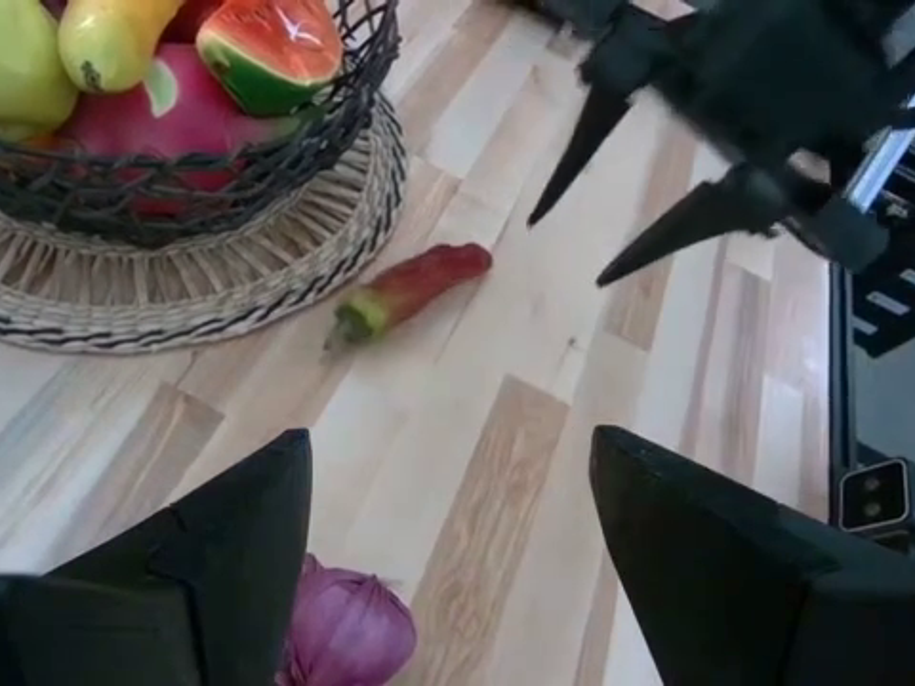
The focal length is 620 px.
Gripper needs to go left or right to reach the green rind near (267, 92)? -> left
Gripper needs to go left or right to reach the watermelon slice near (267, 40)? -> left
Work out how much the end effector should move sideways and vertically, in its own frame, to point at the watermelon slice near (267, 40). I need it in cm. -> 7.7 centimetres to the left and 9.8 centimetres up
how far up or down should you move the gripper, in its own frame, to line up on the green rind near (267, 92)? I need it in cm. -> 7.3 centimetres up
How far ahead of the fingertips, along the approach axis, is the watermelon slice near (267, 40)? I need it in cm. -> 26.0 centimetres
